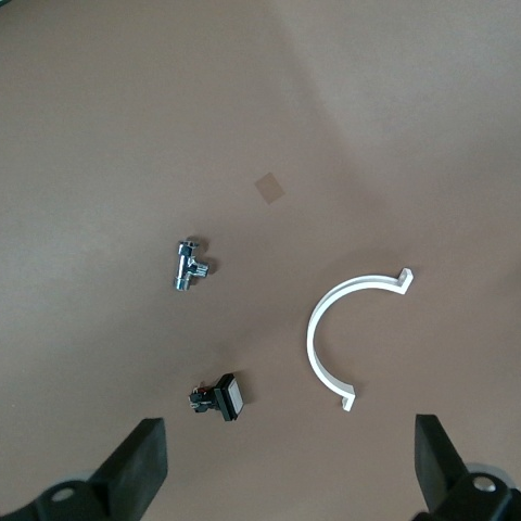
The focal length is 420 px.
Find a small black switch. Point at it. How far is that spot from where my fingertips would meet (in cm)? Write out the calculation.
Where the fingertips would meet: pixel (292, 424), depth: about 16.4 cm
Small black switch: pixel (217, 397), depth: about 51.7 cm
Ahead = object depth - fingertip depth = 51.7 - 16.4 = 35.3 cm
Right of the fingertips: about -11.5 cm
Down from the fingertips: about 10.1 cm
Straight-line distance = sqrt(ahead^2 + right^2 + down^2) = sqrt(35.3^2 + (-11.5)^2 + 10.1^2) = 38.5 cm
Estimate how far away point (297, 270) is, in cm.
51.1
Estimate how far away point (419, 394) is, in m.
0.56
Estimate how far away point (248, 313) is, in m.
0.52
